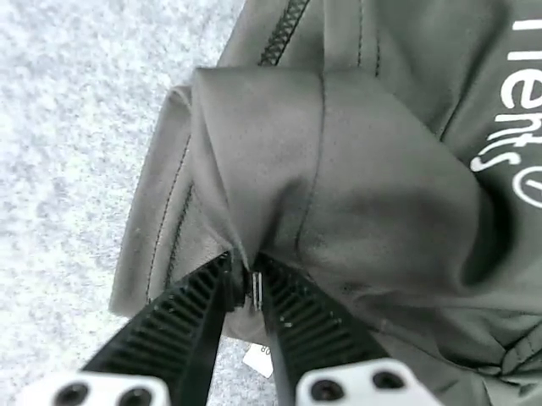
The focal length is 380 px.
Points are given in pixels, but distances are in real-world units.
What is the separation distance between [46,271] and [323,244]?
0.363 feet

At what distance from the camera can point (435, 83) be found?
135mm

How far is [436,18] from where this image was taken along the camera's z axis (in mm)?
128

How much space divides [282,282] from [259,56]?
0.240ft

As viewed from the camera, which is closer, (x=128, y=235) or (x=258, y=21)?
(x=258, y=21)

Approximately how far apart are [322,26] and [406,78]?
3.4 cm

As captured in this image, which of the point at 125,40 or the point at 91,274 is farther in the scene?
the point at 91,274

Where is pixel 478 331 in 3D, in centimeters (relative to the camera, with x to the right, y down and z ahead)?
(9.1, 5.6, 16.1)

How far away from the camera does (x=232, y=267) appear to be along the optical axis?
127 mm

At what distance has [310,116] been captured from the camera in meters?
0.127

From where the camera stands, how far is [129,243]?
0.149 metres

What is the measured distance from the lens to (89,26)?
0.128 meters

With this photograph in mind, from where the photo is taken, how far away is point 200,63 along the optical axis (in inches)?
5.25

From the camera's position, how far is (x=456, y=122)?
0.139m

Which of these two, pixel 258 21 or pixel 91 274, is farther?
pixel 91 274

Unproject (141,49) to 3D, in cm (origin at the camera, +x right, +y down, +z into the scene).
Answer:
(-4.0, -5.0, 13.1)
